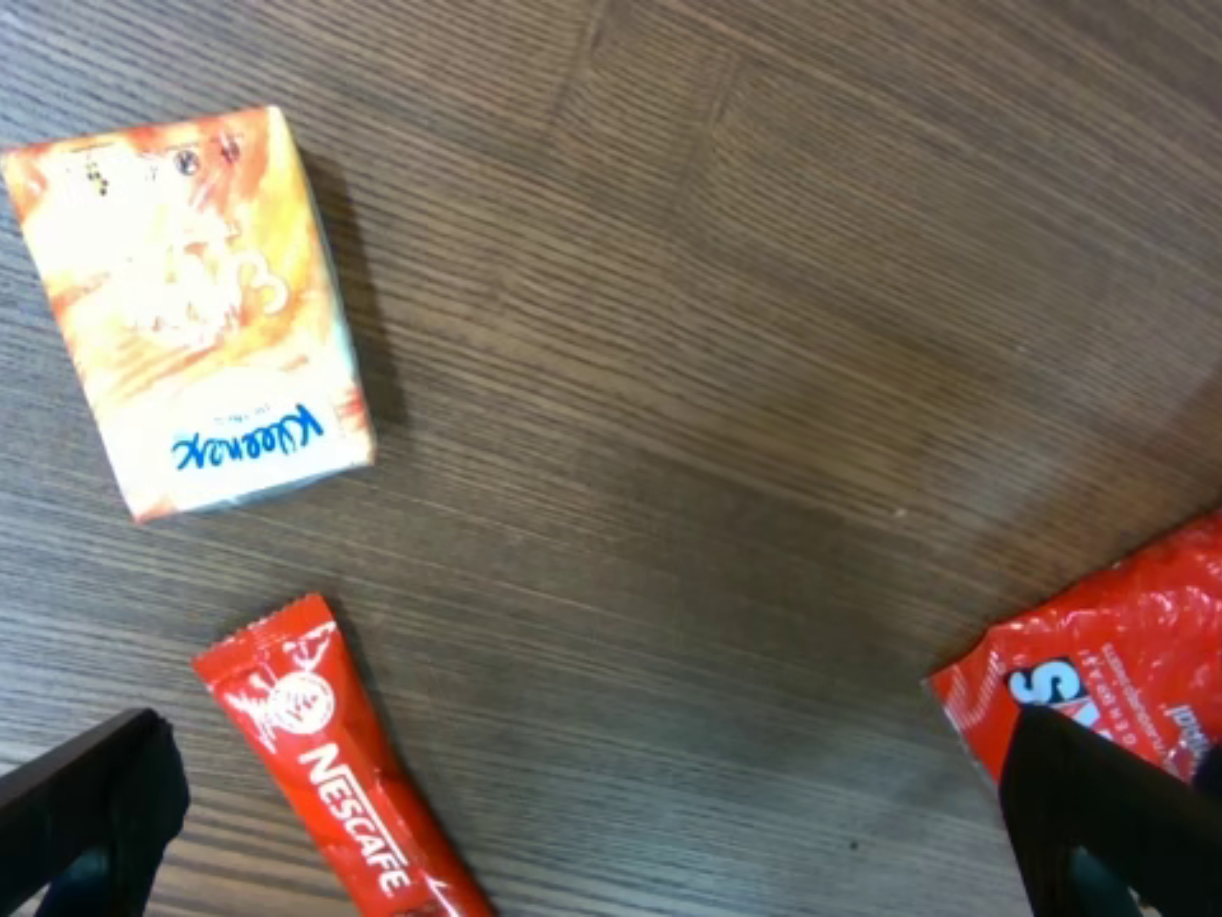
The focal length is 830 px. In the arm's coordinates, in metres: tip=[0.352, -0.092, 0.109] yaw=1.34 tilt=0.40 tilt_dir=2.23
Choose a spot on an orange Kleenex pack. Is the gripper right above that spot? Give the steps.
Orange Kleenex pack: pixel (174, 238)
Where the gripper would land: (466, 524)
Gap right in the image ≈ -0.059 m
Gap up in the image ≈ 0.066 m
Image right, in the arm's axes = (cos(yaw), sin(yaw)) = (cos(1.34), sin(1.34)) = (0.229, 0.973)
Image up, in the arm's axes = (-sin(yaw), cos(yaw)) = (-0.973, 0.229)
Move = gap right × image right + gap up × image up = -0.059 × (0.229, 0.973) + 0.066 × (-0.973, 0.229) = (-0.078, -0.042) m
New position = tip + move = (0.352, -0.092) + (-0.078, -0.042) = (0.274, -0.134) m
Length of the move = √((-0.078)² + (-0.042)²) = 0.089 m
Lined up (within 0.02 m)? 0.089 ≥ 0.02, so no
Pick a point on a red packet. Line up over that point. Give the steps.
Red packet: pixel (276, 673)
Where the gripper would land: (466, 524)
Gap right in the image ≈ -0.047 m
Gap up in the image ≈ -0.032 m
Image right, in the arm's axes = (cos(yaw), sin(yaw)) = (cos(1.34), sin(1.34)) = (0.229, 0.973)
Image up, in the arm's axes = (-sin(yaw), cos(yaw)) = (-0.973, 0.229)
Move = gap right × image right + gap up × image up = -0.047 × (0.229, 0.973) + (-0.032) × (-0.973, 0.229) = (0.020, -0.053) m
New position = tip + move = (0.352, -0.092) + (0.020, -0.053) = (0.372, -0.145) m
Length of the move = √(0.020² + (-0.053)²) = 0.057 m
Lined up before moving (within 0.02 m)? 0.057 ≥ 0.02, so no
